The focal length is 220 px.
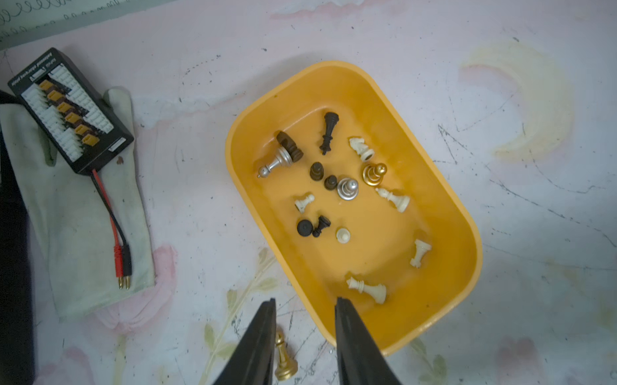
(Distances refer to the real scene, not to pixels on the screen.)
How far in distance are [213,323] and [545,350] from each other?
0.37m

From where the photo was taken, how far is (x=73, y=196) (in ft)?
0.84

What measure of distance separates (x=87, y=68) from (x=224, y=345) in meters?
0.38

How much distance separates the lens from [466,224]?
201 mm

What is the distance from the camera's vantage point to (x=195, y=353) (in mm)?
253

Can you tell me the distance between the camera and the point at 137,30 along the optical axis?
0.30m

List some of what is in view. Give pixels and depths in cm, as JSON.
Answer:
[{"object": "pale glove", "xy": [78, 217], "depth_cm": 25.2}, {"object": "white knight", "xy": [360, 149], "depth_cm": 26.4}, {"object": "orange-yellow storage box", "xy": [378, 255], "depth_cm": 25.9}, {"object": "black connector board", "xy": [72, 108], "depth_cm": 25.5}, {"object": "black king", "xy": [329, 132], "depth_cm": 26.3}, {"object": "flowered mat", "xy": [544, 234], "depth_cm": 26.3}]

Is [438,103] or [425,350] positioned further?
[438,103]

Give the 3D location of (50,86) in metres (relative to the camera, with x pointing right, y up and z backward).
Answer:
(-0.307, 0.118, -0.257)

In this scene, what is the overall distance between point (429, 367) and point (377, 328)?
0.09 metres

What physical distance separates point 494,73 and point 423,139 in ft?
0.42

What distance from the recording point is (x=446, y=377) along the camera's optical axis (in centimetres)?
24.8

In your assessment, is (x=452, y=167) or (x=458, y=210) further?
(x=452, y=167)

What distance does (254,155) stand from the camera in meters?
0.27

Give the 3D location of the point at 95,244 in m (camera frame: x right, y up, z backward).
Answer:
(-0.246, -0.056, -0.254)

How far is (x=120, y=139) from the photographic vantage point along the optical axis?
10.08 inches

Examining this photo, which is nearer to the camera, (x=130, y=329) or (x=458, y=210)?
(x=458, y=210)

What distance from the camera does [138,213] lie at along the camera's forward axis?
10.40 inches
